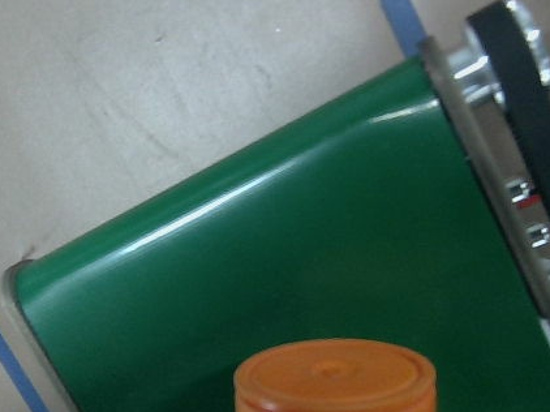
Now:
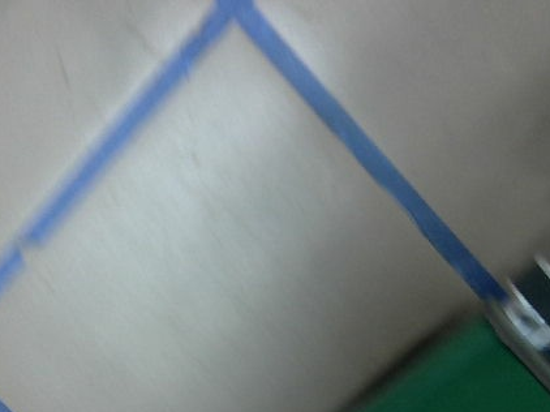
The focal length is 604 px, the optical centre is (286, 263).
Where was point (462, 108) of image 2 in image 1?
out of view
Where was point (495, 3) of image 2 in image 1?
out of view
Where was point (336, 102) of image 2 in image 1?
out of view
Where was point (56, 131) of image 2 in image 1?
out of view
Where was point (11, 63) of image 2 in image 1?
out of view
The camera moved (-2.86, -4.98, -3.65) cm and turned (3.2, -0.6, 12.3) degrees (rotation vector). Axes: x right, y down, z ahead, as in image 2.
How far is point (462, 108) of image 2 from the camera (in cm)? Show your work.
Same point in image 1: out of view, so can't triangulate
Estimated depth ≈ 24.4 cm
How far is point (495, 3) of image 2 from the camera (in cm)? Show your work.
Same point in image 1: out of view, so can't triangulate
Estimated depth ≈ 23.2 cm
